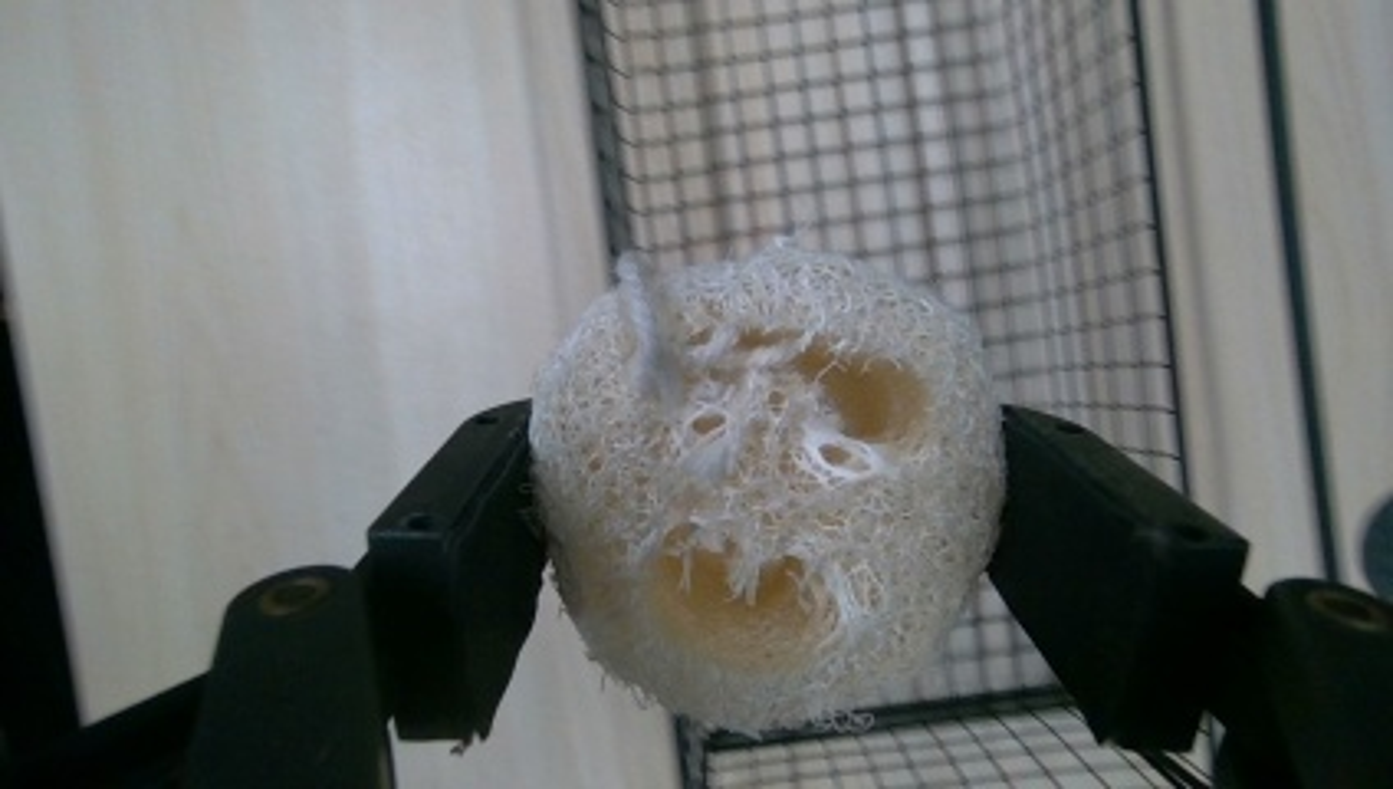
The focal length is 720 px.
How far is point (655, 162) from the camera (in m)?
0.27
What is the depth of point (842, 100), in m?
0.26
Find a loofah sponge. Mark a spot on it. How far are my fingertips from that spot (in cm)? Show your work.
Where the fingertips would meet: pixel (751, 435), depth ≈ 11.2 cm
Loofah sponge: pixel (767, 415), depth ≈ 7.1 cm
Ahead = object depth − fingertip depth = 7.1 − 11.2 = -4.1 cm
Right of the fingertips ≈ -0.2 cm
Down from the fingertips ≈ -0.4 cm
Total distance = √(ahead² + right² + down²) = √((-4.1)² + (-0.2)² + (-0.4)²) = 4.1 cm
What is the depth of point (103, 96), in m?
0.27
